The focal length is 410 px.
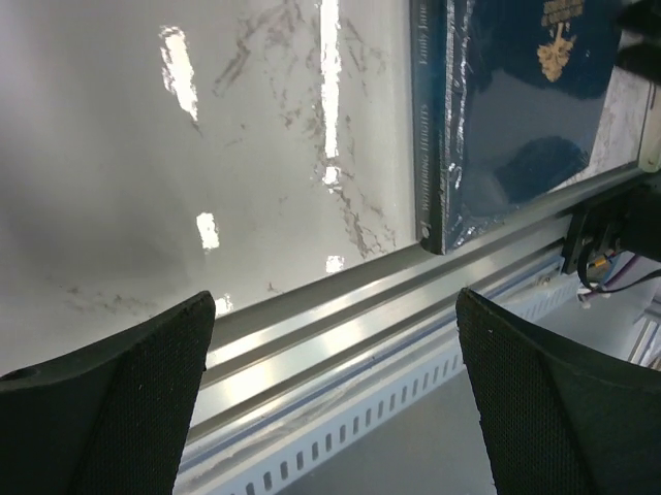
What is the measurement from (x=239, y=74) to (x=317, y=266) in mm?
93

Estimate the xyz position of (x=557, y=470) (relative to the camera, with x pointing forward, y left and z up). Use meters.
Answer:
(0.081, -0.045, -0.045)

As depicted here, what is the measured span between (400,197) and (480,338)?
10.3 cm

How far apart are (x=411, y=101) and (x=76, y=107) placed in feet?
0.441

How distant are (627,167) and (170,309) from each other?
426 mm

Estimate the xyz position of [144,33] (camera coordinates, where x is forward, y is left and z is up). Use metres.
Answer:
(0.117, 0.056, 0.063)

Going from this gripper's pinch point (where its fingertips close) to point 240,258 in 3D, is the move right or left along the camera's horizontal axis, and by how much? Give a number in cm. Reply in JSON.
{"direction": "left", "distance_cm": 3.8}

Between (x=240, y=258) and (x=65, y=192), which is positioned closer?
(x=65, y=192)

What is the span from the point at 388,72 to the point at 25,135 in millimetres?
133

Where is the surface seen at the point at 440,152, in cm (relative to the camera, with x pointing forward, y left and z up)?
(19.2, -4.9, 4.6)

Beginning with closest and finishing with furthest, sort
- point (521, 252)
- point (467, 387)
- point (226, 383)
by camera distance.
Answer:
point (226, 383)
point (521, 252)
point (467, 387)

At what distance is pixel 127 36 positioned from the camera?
115 millimetres

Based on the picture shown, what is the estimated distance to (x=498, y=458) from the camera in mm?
111

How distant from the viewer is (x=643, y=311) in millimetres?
663

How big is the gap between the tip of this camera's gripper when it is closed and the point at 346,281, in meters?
0.063

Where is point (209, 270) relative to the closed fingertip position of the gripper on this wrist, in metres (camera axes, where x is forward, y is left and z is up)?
(0.013, 0.049, 0.010)

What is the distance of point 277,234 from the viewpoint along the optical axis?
174mm

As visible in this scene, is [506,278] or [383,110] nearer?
[383,110]

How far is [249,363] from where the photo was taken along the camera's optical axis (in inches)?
7.66

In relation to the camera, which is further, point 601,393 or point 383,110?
point 383,110

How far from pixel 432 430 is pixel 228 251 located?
27.3 centimetres

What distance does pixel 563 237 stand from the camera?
1.155ft

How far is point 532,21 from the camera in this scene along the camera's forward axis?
18.0 cm

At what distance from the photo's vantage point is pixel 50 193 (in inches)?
4.71

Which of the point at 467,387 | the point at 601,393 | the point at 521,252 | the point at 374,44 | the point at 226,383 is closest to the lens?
the point at 601,393

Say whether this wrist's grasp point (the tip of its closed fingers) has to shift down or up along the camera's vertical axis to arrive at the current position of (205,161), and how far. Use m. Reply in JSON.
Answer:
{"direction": "up", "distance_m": 0.050}

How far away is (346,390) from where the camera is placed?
0.812 feet
